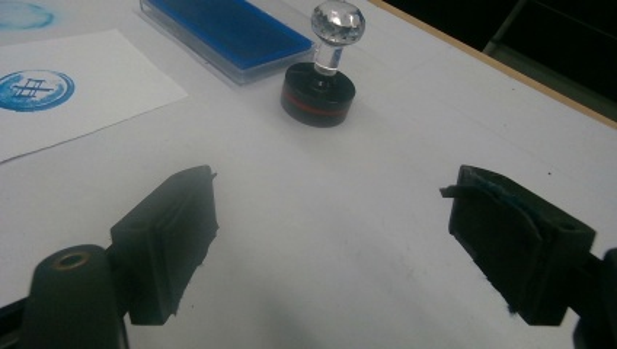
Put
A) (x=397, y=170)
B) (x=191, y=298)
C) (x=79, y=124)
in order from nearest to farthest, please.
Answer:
(x=191, y=298) < (x=79, y=124) < (x=397, y=170)

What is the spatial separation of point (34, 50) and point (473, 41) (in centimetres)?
171.6

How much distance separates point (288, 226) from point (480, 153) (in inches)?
7.11

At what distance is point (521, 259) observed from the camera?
0.239 feet

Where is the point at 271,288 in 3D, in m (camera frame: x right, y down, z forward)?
(-0.016, 0.051, 0.142)

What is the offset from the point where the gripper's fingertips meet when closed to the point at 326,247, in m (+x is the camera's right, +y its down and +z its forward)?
(0.001, 0.029, 0.050)

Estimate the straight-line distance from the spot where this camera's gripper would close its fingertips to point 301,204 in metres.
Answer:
0.07

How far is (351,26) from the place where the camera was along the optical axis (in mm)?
192

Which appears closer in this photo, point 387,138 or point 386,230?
point 386,230

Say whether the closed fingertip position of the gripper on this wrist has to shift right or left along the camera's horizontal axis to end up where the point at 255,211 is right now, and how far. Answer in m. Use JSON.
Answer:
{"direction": "left", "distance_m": 0.036}

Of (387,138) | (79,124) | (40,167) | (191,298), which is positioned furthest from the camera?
(387,138)

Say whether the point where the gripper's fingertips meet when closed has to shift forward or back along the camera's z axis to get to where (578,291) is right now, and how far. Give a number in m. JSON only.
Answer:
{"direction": "back", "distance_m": 0.046}

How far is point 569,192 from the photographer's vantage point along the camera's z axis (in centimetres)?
24.7

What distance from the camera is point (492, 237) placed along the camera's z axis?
82mm

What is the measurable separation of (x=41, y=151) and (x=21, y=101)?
0.149 ft

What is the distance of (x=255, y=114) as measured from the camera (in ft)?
0.73

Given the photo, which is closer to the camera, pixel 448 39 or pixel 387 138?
pixel 387 138

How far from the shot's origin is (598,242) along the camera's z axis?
0.707ft

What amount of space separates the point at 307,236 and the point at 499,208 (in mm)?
101

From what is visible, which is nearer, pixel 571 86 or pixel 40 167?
pixel 40 167

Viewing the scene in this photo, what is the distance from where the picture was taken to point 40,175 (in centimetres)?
15.3

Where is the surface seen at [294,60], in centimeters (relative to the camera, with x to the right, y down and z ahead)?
(-1.1, -9.9, 27.1)

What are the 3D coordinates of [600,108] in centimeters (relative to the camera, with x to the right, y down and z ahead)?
(121.7, -27.9, 130.3)

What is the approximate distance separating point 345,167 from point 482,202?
12.4 centimetres

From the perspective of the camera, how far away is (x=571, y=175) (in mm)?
264

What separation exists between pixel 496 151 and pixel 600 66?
4.771ft

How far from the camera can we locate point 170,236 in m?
0.07
